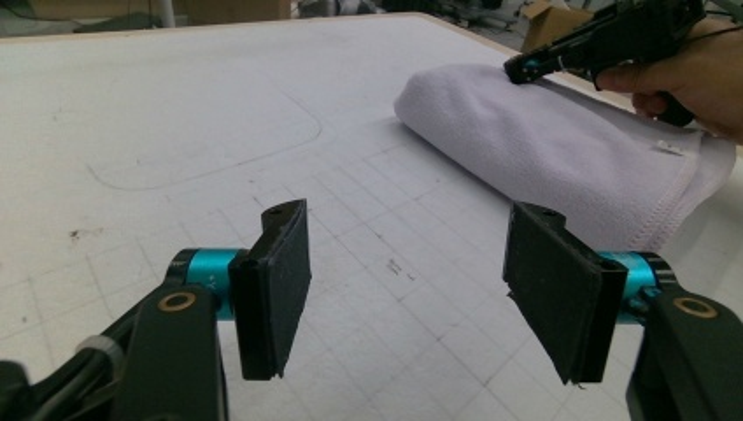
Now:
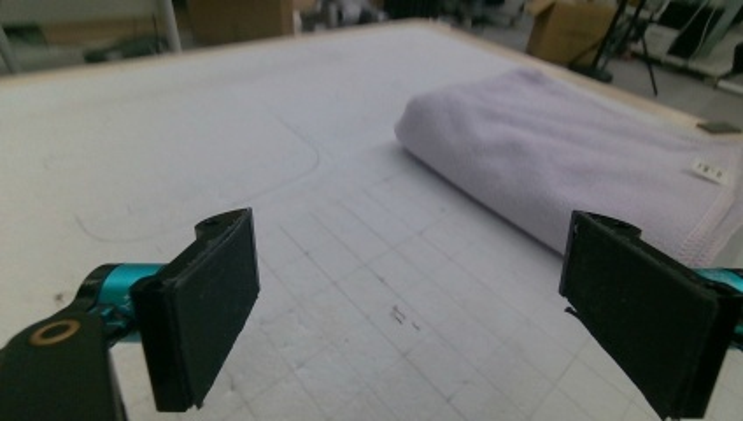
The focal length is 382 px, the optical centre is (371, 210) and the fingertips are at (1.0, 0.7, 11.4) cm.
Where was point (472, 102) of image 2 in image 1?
[468, 81]
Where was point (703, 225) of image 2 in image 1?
[672, 190]
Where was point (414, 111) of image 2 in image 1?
[414, 86]
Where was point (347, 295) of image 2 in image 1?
[347, 247]
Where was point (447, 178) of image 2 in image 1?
[443, 151]
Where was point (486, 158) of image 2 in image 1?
[480, 130]
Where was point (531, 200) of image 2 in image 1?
[520, 170]
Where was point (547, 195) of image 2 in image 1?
[535, 166]
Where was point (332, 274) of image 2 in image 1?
[333, 229]
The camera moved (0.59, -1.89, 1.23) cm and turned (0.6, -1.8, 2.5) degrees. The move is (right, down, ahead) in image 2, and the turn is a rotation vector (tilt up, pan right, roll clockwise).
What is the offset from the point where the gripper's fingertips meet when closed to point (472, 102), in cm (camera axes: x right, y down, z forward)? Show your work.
Match in image 1: (468, 81)
Lens distortion: small
Corrected for the turn = (468, 81) rotated by (-0.6, 1.8, -2.5) degrees = (475, 80)
Disparity in y = 80 - 102 = -22 px
Pixels from centre = 80 - 210 = -130 px
Depth = (focal length * move down - pixels from centre * move ahead) / disparity = (382 * (-1.89) - (-130) * 1.23) / (-22) = (-721.98 - (-159.9)) / (-22) = -562.08 / (-22) = 25.5 cm
Right of the camera = (x - centre x) * depth / focal length = (472 - 371) * 25.5 / 382 = 6.7 cm
Down from the camera = (y - centre y) * depth / focal length = (102 - 210) * 25.5 / 382 = -7.2 cm
Offset = (right, down, depth) - fingertips = (6.7, -7.2, 25.5) - (1.0, 0.7, 11.4) = (5.7, -7.9, 14.1) cm
Between the fingers? no
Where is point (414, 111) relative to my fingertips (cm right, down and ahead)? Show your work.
Match in image 1: (414, 86)
Lens distortion: small
Corrected for the turn = (414, 86) rotated by (-0.6, 1.8, -2.5) degrees = (421, 88)
Disparity in y = 88 - 111 = -23 px
Pixels from centre = 88 - 210 = -122 px
Depth = (focal length * move down - pixels from centre * move ahead) / disparity = (382 * (-1.89) - (-122) * 1.23) / (-23) = (-721.98 - (-150.06)) / (-23) = -571.92 / (-23) = 24.9 cm
Right of the camera = (x - centre x) * depth / focal length = (414 - 371) * 24.9 / 382 = 2.8 cm
Down from the camera = (y - centre y) * depth / focal length = (111 - 210) * 24.9 / 382 = -6.5 cm
Offset = (right, down, depth) - fingertips = (2.8, -6.5, 24.9) - (1.0, 0.7, 11.4) = (1.8, -7.2, 13.5) cm
Between the fingers? no
